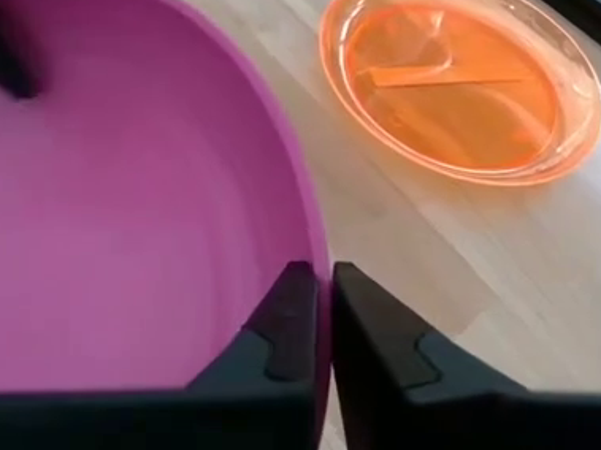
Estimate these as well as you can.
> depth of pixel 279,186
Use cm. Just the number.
12.2
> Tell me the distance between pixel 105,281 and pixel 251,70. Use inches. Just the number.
2.6
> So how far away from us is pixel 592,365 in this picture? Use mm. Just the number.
217
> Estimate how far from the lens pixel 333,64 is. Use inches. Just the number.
10.8
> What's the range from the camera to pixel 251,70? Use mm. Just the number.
125
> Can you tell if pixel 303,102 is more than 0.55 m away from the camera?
No.
